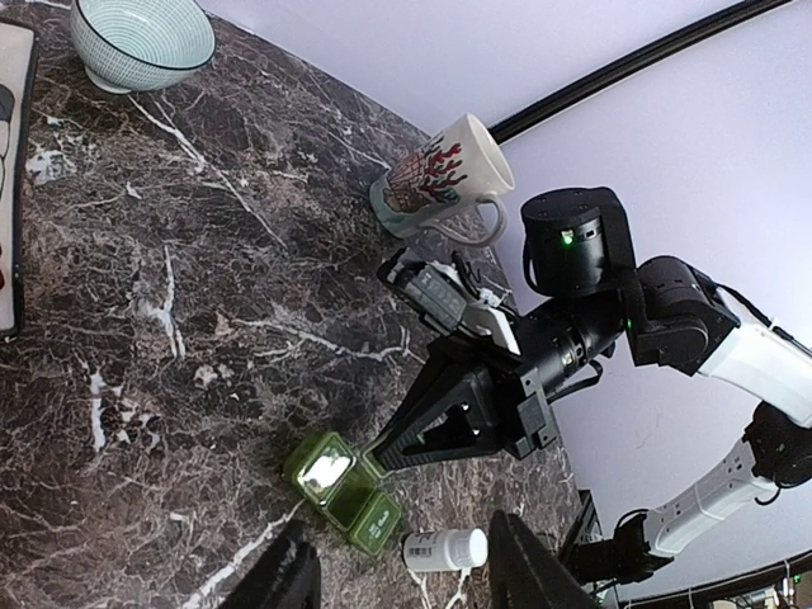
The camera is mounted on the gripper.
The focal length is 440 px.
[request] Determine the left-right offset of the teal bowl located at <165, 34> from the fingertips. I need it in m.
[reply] Maybe 0.176 metres left.
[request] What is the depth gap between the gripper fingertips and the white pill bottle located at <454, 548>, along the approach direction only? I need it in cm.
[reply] Approx. 11.9 centimetres.
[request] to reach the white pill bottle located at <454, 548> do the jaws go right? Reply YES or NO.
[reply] YES
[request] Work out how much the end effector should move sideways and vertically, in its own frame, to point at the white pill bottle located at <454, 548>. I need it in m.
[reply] The gripper should go 0.039 metres right and 0.181 metres down.
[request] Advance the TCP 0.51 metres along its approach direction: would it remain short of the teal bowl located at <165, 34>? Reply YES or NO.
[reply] NO
